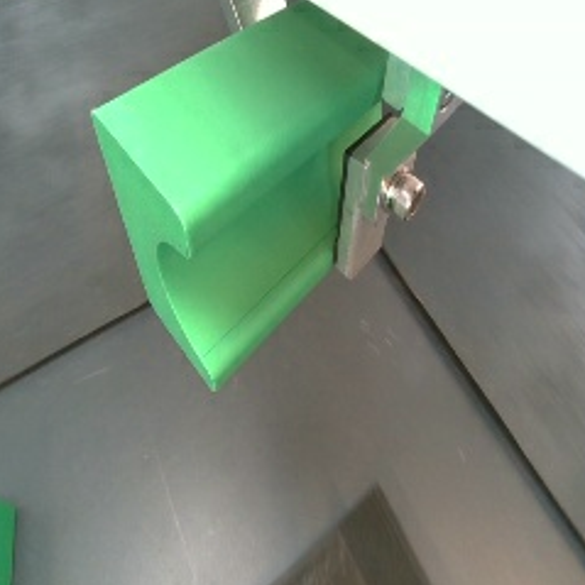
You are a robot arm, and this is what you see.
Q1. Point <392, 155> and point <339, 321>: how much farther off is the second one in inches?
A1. 9.4 inches

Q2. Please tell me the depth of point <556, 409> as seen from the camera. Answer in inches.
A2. 11.4 inches

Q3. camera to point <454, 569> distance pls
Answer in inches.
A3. 10.8 inches

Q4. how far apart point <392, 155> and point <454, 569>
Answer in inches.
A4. 10.0 inches

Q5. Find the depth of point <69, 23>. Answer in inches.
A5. 11.8 inches

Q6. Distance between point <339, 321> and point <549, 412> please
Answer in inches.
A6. 6.9 inches

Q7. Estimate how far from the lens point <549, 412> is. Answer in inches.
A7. 11.5 inches

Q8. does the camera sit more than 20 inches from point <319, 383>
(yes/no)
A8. No

